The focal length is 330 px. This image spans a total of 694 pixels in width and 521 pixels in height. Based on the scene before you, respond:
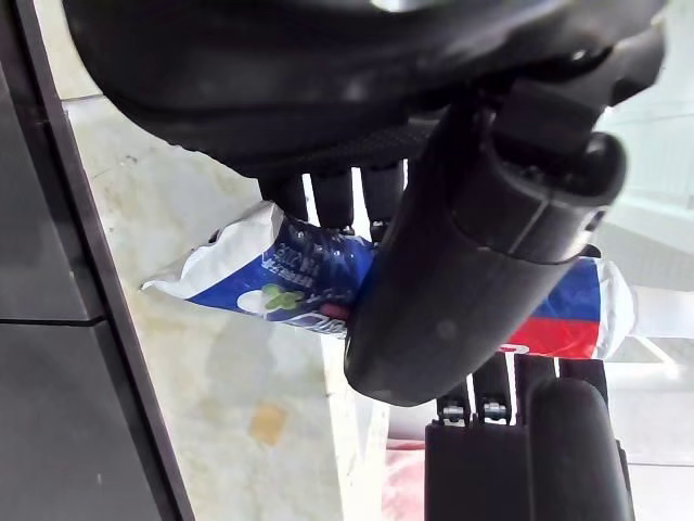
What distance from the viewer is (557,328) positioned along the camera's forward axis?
0.323 feet

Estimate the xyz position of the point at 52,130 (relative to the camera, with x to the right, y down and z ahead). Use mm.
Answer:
(-192, -89, 199)

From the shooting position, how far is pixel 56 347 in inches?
9.84

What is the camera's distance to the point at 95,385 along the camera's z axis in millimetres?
252

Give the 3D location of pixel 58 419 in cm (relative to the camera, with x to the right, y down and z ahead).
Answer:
(-25.7, 12.1, 27.3)

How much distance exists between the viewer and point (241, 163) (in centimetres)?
7.0

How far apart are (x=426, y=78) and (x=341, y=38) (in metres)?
0.013

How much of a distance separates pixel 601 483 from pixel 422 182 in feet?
0.281

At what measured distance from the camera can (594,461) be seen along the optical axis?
0.082 meters

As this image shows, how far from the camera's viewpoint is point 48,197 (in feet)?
0.698

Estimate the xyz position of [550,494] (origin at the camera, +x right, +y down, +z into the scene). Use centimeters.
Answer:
(4.6, 5.4, 8.2)

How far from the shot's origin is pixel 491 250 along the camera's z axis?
46mm

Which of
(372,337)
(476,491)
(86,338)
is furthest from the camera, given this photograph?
(86,338)

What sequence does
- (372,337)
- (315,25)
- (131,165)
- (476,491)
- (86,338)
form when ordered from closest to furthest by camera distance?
(315,25) < (372,337) < (476,491) < (131,165) < (86,338)

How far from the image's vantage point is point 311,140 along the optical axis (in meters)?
0.060

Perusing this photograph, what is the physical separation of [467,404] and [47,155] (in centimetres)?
29.5

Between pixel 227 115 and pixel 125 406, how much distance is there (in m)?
0.291

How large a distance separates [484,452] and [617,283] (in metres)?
0.109

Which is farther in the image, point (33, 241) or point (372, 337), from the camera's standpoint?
point (33, 241)

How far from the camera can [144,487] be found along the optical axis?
10.92 inches

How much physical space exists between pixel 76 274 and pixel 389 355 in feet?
0.852

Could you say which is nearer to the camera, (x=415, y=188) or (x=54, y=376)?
(x=415, y=188)
